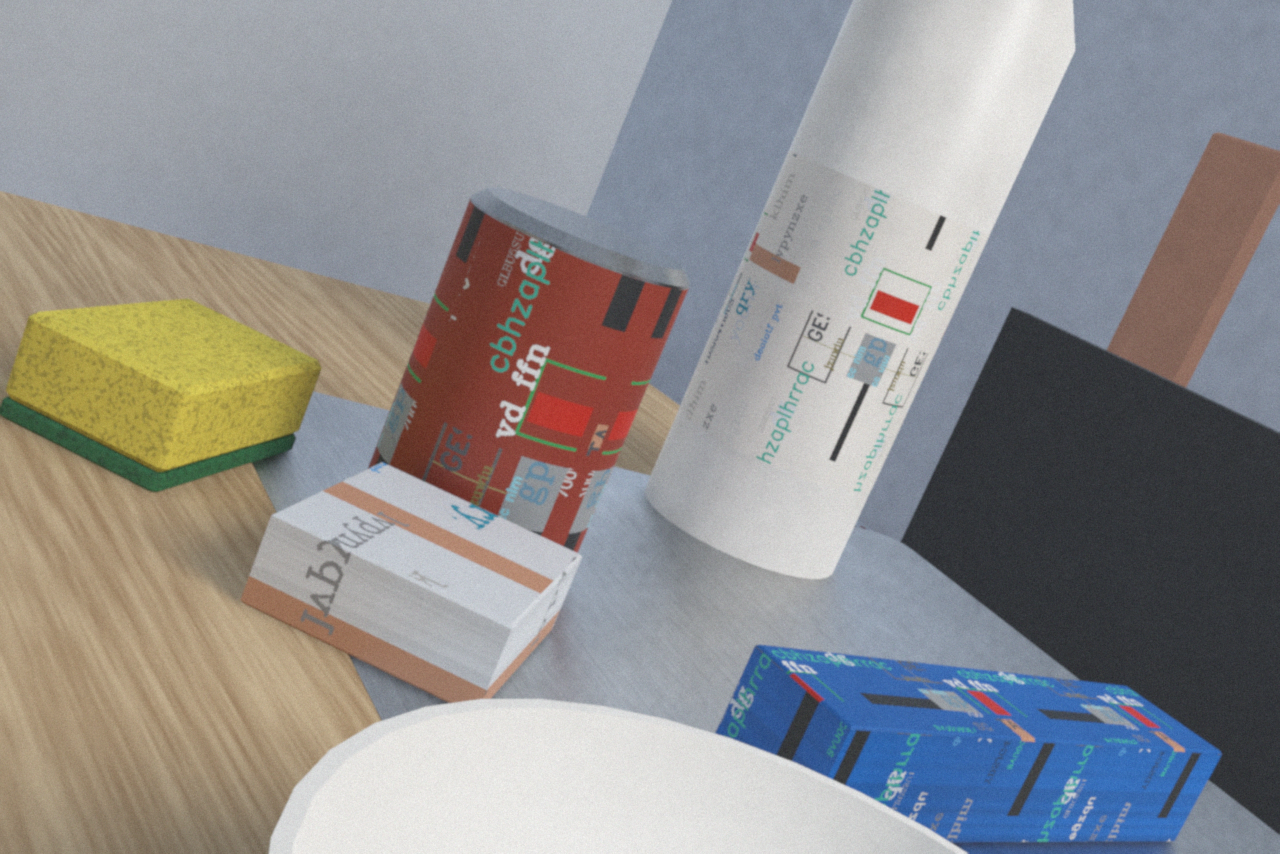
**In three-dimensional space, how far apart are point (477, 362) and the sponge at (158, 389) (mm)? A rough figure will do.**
91mm.

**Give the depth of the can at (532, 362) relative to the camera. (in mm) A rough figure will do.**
432mm.

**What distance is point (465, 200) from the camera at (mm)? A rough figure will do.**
901mm.

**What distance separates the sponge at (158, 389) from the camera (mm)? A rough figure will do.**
411mm.

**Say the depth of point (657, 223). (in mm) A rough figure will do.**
5601mm.

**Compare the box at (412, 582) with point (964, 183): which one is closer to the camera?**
The box at (412, 582).

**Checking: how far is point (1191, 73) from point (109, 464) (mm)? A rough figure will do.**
4216mm.

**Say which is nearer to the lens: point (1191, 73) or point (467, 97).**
Point (467, 97).

